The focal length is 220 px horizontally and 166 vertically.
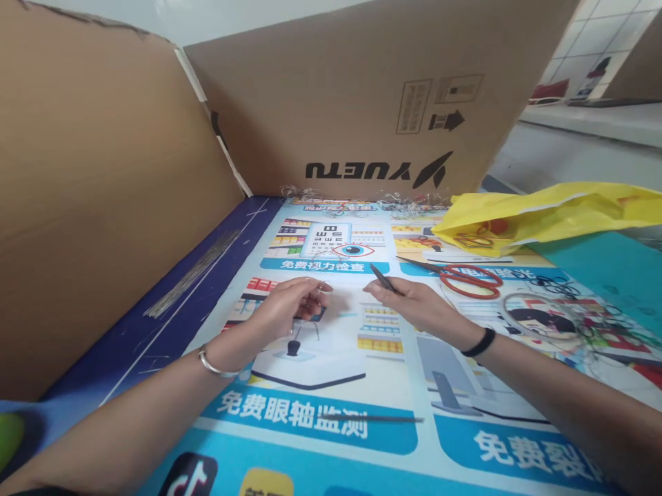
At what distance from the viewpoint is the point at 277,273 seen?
409 mm

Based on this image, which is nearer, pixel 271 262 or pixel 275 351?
pixel 275 351

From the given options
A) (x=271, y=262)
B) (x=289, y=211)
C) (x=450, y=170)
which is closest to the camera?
(x=271, y=262)

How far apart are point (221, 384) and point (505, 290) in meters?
0.421

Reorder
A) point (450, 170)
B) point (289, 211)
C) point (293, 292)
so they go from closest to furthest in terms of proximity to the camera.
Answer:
point (293, 292) < point (450, 170) < point (289, 211)

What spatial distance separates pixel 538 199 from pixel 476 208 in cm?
8.3

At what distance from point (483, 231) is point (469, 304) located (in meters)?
0.232

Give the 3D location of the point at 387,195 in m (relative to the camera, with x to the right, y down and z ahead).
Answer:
(0.140, -0.177, 0.561)

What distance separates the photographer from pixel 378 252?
0.454 m

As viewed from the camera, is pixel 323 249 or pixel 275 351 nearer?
pixel 275 351

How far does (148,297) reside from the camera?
0.371 metres

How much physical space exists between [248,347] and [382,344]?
0.556ft

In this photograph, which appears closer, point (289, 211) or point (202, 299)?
point (202, 299)

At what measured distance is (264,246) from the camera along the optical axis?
49.0cm

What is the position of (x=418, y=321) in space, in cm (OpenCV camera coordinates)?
(9.5, 10.8, 25.0)

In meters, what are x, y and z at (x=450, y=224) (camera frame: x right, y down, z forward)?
(0.225, -0.060, 0.435)

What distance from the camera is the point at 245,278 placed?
0.402 metres

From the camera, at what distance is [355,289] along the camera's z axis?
0.375 metres

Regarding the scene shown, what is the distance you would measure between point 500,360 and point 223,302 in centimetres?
36.9

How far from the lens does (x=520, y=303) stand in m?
0.343

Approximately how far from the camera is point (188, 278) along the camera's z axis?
409 mm

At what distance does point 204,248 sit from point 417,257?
1.539 feet

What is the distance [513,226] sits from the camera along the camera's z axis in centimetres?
46.2
